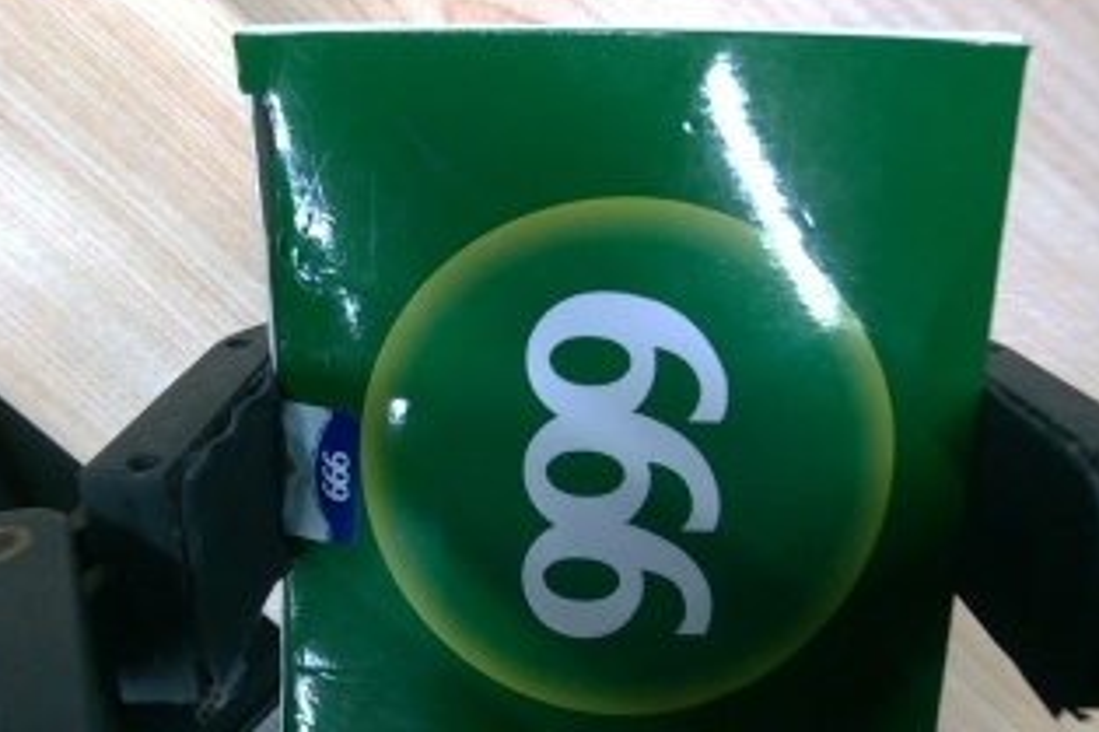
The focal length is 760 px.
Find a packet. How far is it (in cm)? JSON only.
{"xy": [638, 236], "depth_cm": 7.6}
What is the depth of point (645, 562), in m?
0.08
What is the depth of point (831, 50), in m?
0.07
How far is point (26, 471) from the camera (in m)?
0.26
